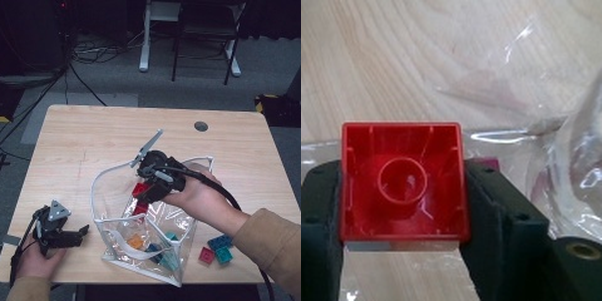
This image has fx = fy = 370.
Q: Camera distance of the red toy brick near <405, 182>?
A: about 3.9 inches
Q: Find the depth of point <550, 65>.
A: about 12.0 inches
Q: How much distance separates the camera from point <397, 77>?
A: about 11.0 inches
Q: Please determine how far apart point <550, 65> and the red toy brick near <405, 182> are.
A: about 9.2 inches
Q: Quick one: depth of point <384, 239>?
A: about 3.4 inches
